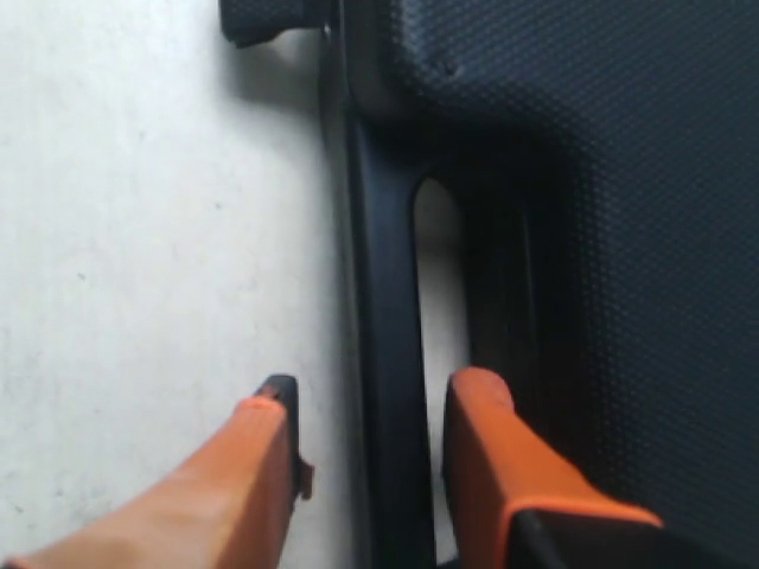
- Gripper needs to face the moulded handle bar located at <387, 296>. What's the shift across and up/down, in mm?
- 3 mm right and 25 mm up to line up with the moulded handle bar located at <387, 296>.
